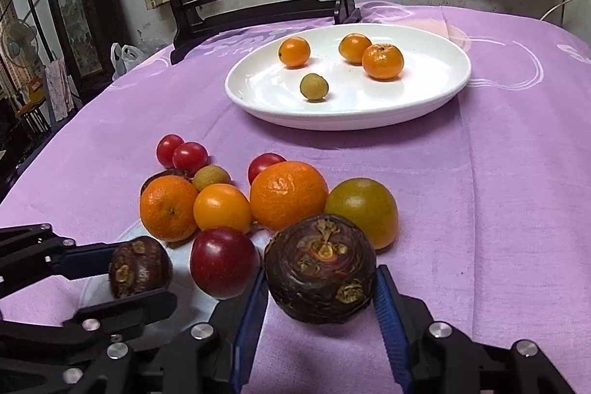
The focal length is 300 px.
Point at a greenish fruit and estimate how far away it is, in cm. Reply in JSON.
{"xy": [362, 206], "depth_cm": 14.6}
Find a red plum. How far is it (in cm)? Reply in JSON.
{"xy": [224, 263], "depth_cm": 13.8}
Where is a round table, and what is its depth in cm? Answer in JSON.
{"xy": [545, 221], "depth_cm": 14.9}
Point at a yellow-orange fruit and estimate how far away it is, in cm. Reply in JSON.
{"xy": [222, 207], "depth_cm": 16.7}
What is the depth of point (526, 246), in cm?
14.2
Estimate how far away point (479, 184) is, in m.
0.181
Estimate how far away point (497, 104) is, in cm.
23.3
